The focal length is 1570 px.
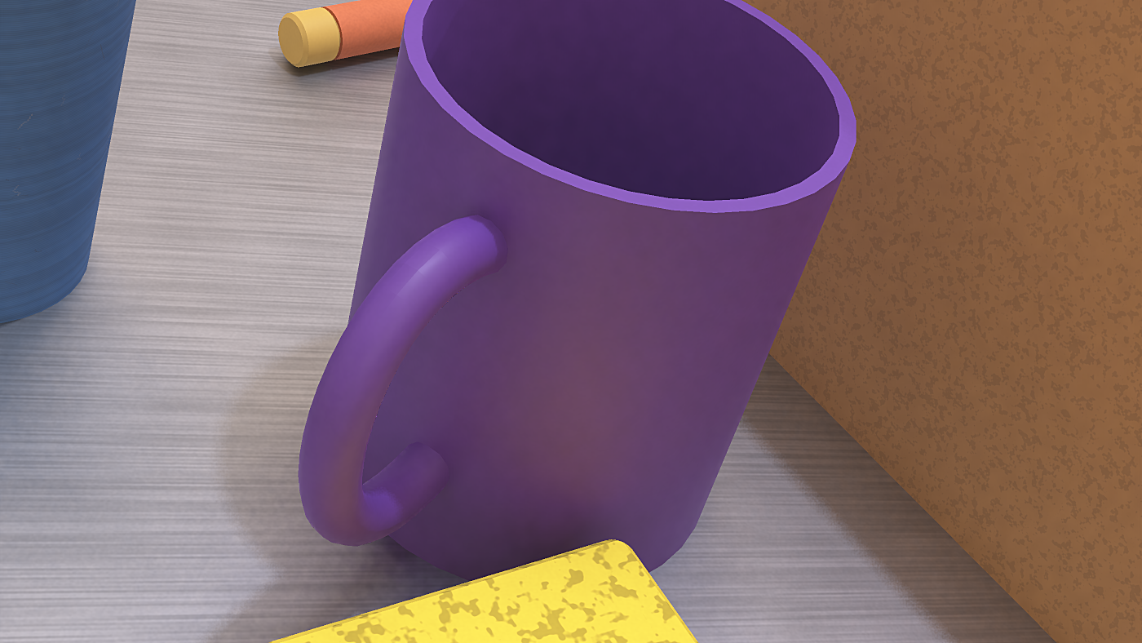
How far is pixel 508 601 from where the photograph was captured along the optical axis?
262mm

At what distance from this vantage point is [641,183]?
1.064 ft

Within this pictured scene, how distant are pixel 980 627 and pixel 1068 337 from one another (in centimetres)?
6.3

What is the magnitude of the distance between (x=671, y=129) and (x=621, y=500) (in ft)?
0.26

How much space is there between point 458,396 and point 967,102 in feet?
0.38

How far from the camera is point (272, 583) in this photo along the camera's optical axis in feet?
0.93

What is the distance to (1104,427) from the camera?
29.7 centimetres

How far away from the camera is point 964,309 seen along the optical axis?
31.7 centimetres

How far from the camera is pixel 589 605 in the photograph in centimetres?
26.5

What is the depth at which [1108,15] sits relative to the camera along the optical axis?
10.84 inches

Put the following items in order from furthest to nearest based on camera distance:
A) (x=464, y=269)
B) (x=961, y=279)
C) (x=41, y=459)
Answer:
1. (x=961, y=279)
2. (x=41, y=459)
3. (x=464, y=269)

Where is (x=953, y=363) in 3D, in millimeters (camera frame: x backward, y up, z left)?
(-323, -9, -79)

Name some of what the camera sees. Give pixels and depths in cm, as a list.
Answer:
- mug (568, 275): 24.7 cm

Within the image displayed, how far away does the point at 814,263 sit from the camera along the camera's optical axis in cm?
34.9

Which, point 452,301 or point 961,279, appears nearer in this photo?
point 452,301

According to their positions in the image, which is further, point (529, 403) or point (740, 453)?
point (740, 453)

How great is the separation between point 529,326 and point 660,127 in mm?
76

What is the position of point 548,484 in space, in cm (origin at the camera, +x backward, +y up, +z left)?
(-27.7, -2.9, 0.4)
